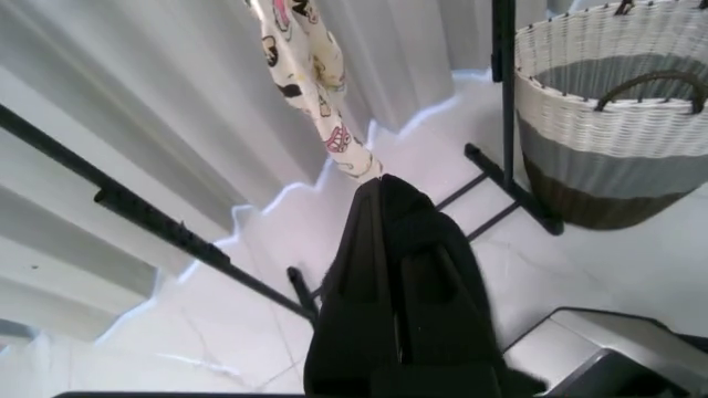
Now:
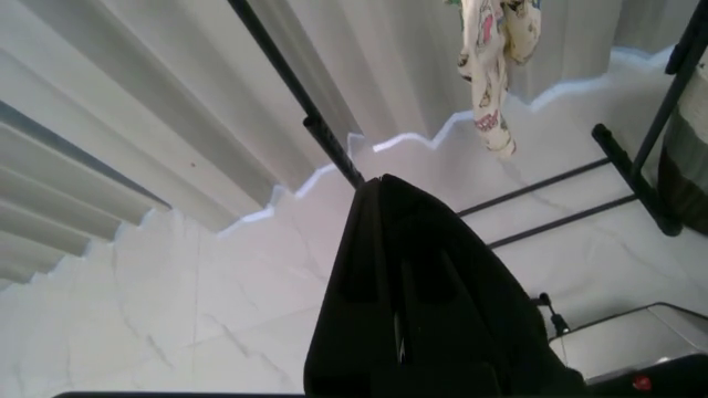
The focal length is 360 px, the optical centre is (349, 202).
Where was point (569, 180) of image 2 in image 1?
[455, 202]
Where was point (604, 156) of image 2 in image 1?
[480, 172]
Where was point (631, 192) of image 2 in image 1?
[512, 201]
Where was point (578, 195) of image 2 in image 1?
[466, 214]
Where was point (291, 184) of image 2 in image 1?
[171, 268]
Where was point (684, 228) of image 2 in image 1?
[565, 224]
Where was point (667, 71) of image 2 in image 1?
[494, 79]
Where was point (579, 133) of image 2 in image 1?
[452, 153]
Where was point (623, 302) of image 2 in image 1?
[534, 314]
